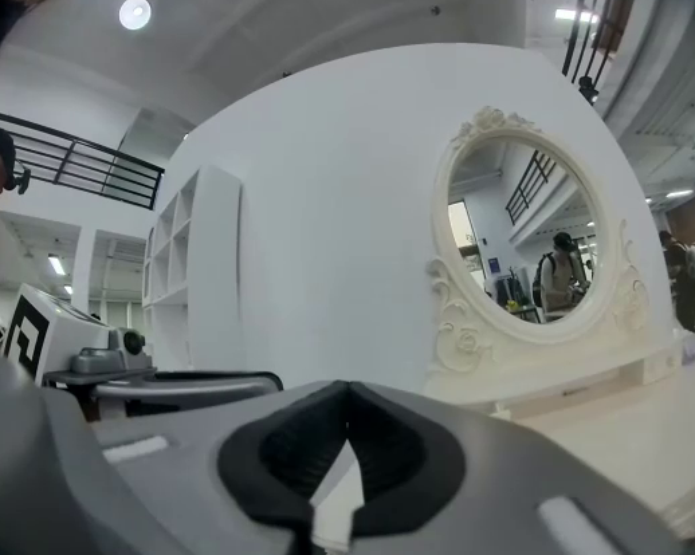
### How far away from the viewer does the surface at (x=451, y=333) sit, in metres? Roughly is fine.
0.49 m

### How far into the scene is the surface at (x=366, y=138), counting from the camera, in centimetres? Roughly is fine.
72 cm

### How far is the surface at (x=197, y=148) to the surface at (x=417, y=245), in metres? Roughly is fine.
2.39 m

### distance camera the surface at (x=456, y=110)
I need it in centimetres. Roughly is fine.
56 cm

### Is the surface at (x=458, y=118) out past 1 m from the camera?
No

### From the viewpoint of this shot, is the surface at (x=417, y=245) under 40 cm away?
No

